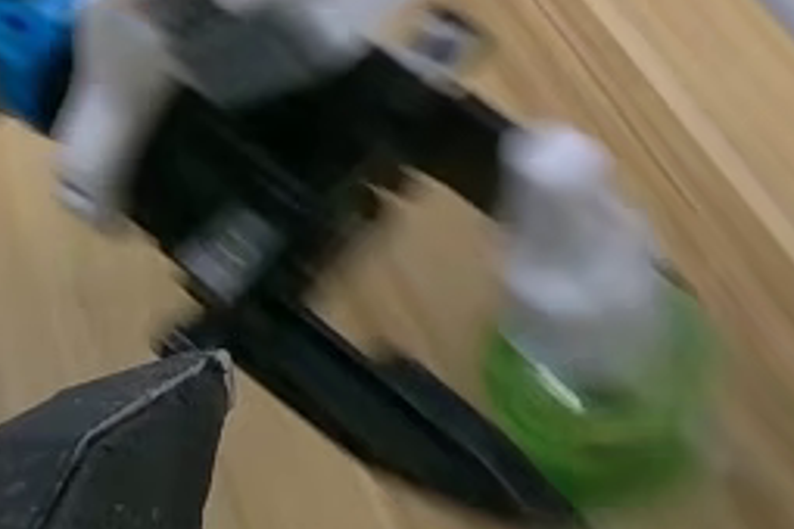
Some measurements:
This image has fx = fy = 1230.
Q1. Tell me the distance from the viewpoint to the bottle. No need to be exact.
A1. About 10 inches from the camera.

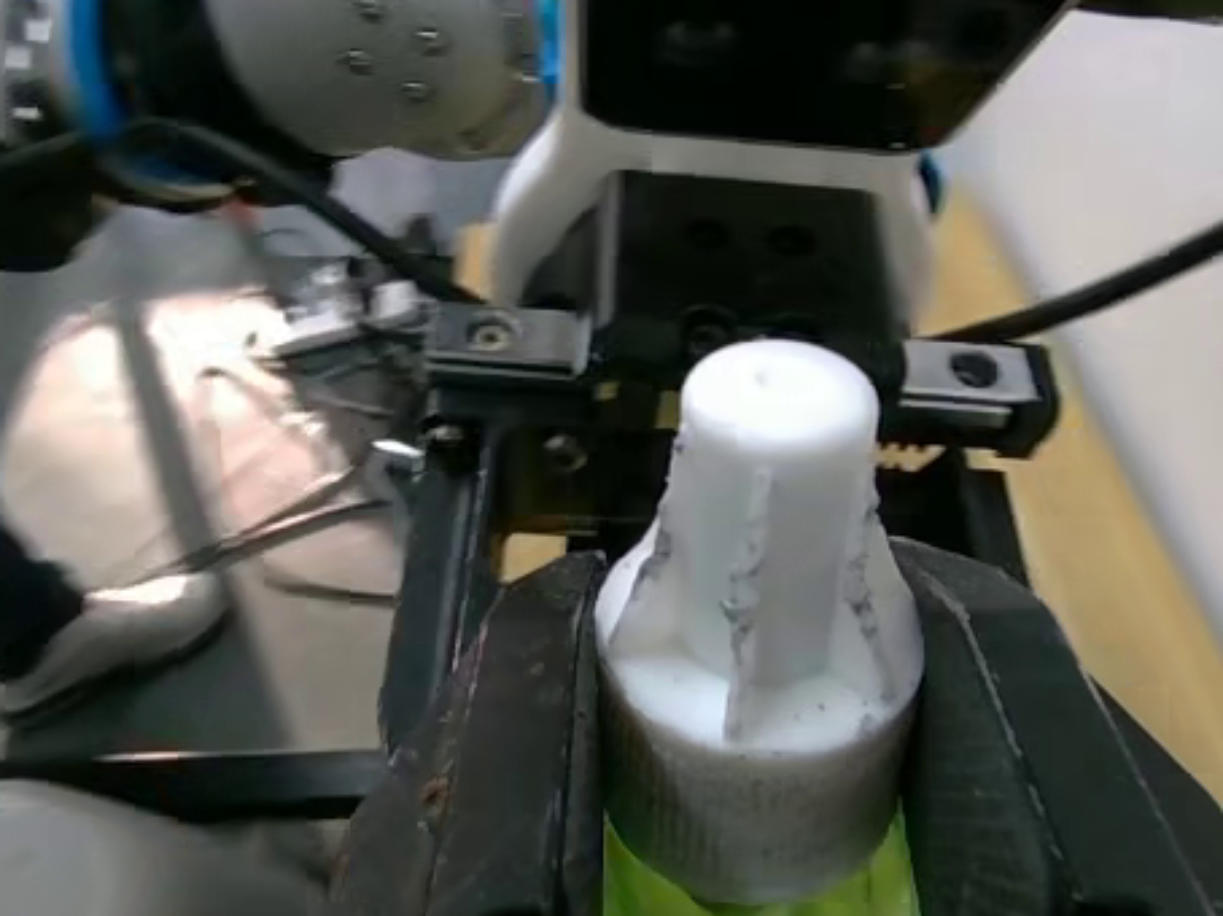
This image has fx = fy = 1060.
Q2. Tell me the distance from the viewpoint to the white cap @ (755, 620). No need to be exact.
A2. About 3 inches from the camera.

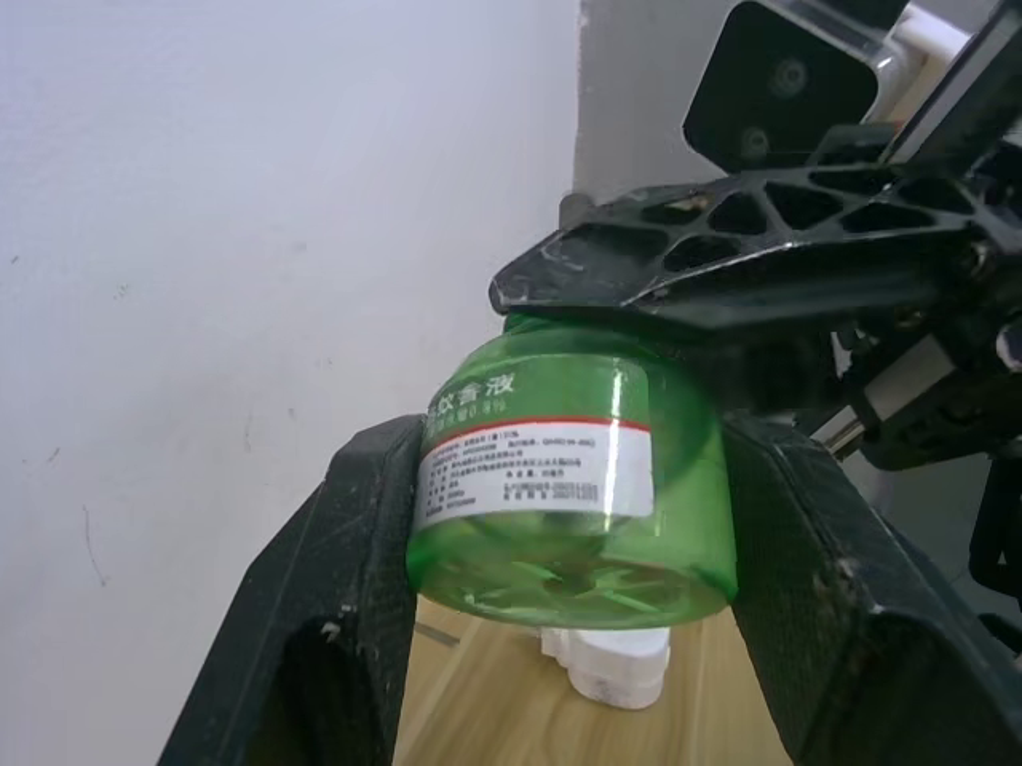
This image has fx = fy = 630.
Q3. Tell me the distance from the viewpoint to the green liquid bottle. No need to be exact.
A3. About 3 inches from the camera.

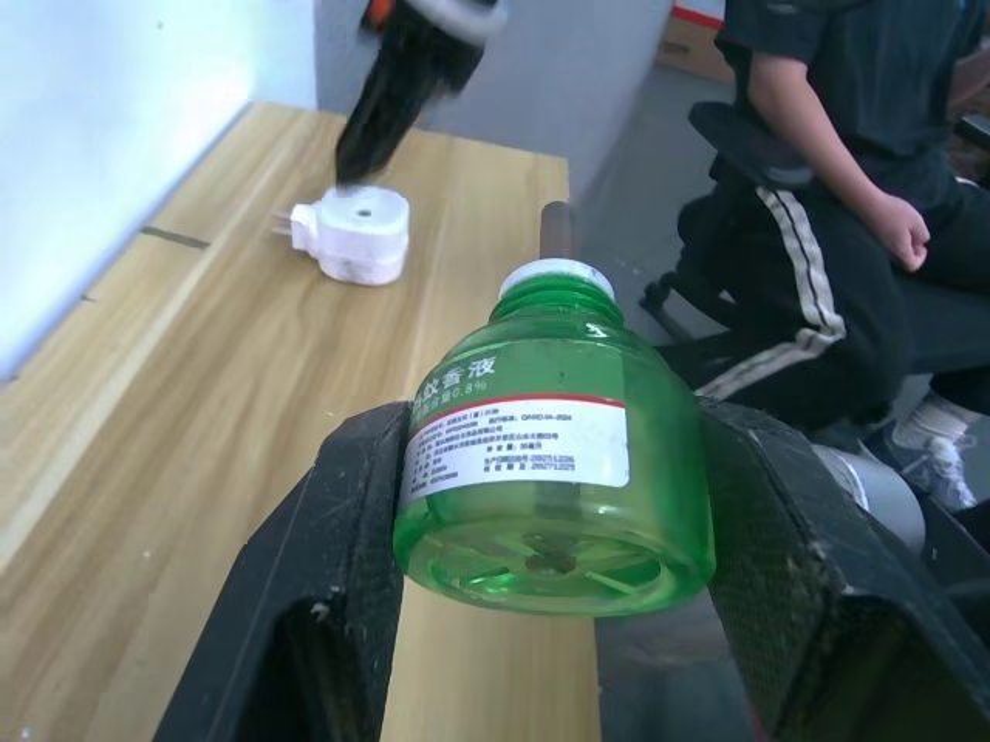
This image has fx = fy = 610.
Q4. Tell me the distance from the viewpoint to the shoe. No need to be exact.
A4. About 42 inches from the camera.

